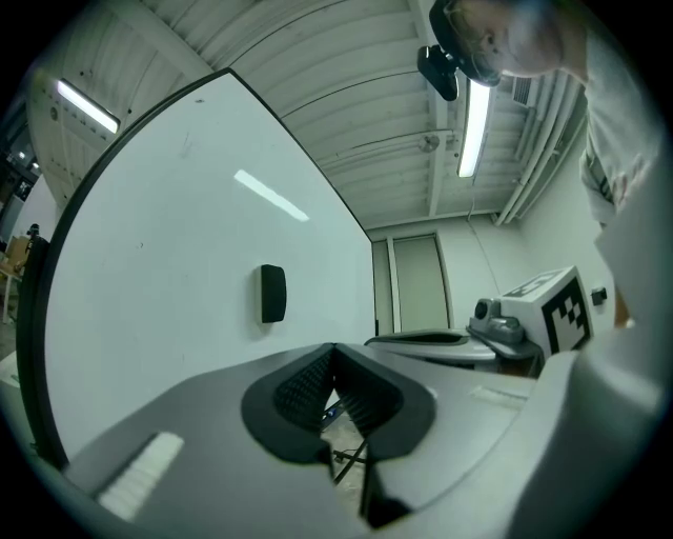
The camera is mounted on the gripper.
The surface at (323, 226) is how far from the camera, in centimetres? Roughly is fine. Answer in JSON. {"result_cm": 54}
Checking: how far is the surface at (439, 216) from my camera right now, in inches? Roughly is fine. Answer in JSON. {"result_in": 83}
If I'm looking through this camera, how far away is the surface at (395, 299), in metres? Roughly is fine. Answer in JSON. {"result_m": 2.19}
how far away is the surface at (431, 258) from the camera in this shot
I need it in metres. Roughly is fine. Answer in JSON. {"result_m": 2.26}
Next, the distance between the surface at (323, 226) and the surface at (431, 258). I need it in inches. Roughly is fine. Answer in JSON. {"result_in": 91}
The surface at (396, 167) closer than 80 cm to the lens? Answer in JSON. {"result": false}
